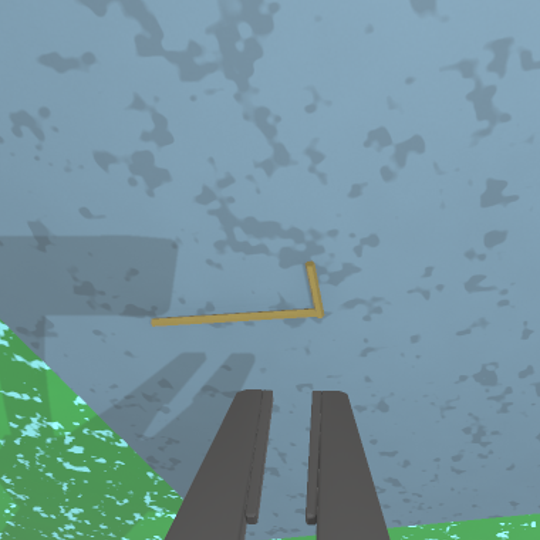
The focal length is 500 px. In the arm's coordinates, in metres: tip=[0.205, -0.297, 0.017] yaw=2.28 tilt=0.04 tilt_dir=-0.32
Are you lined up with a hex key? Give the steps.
Hex key: pixel (256, 314)
Spot straight below the gripper: (311, 253)
Offset right in the image ≈ -0.021 m
Offset up in the image ≈ -0.027 m
Image right, in the arm's axes = (cos(yaw), sin(yaw)) = (cos(2.28), sin(2.28)) = (-0.651, 0.759)
Image up, in the arm's axes = (-sin(yaw), cos(yaw)) = (-0.759, -0.651)
Move = offset right × image right + offset up × image up = -0.021 × (-0.651, 0.759) + (-0.027) × (-0.759, -0.651) = (0.034, 0.002) m
New position = tip + move = (0.205, -0.297) + (0.034, 0.002) = (0.239, -0.295) m
Distance to move = √(0.034² + 0.002²) = 0.034 m
Lined up (within 0.02 m)? 0.034 ≥ 0.02, so no
